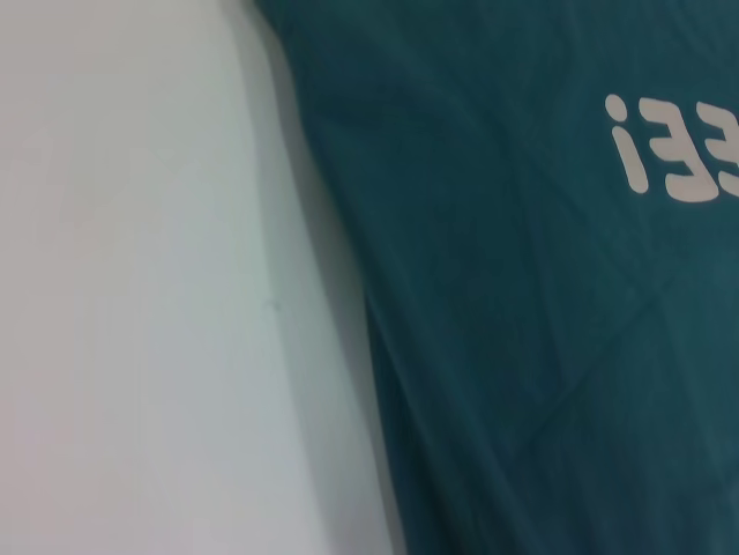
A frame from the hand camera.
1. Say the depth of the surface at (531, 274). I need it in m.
0.265 m
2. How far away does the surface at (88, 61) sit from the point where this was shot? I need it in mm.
225 mm
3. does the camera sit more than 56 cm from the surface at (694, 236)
no
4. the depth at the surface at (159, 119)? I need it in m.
0.228 m
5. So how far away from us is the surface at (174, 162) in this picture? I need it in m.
0.225 m
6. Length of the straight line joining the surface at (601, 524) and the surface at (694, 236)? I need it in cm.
15.0 cm
